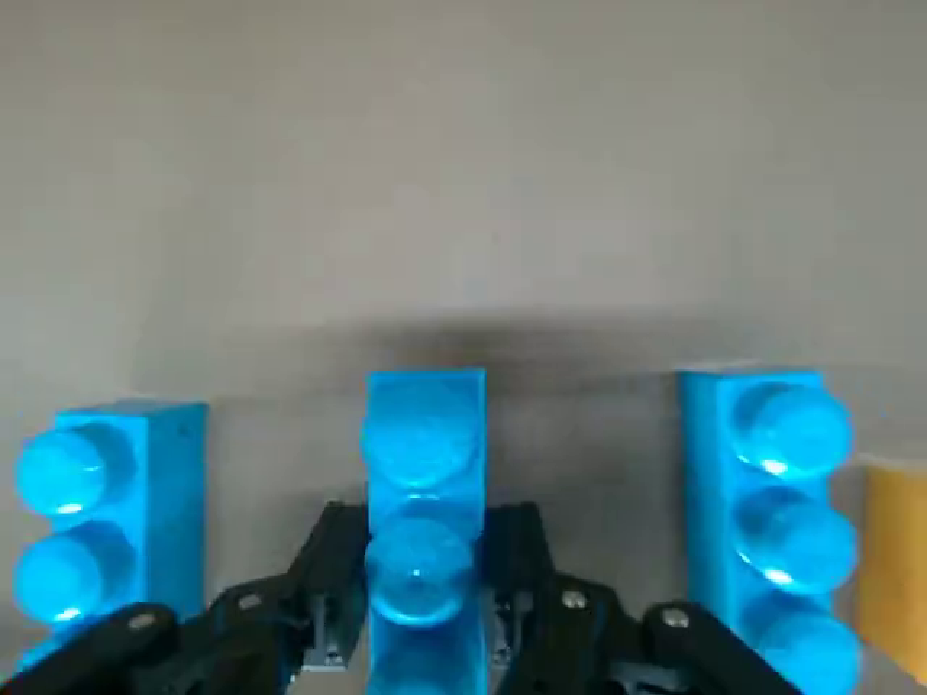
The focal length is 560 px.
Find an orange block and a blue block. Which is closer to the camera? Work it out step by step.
Orange block: pixel (898, 543), depth ≈ 18.8 cm
Blue block: pixel (426, 491), depth ≈ 13.1 cm
Depths: 13.1 < 18.8
Closer to the camera: blue block
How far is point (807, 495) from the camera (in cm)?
16.3
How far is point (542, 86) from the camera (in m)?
0.204
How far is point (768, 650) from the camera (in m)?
0.158
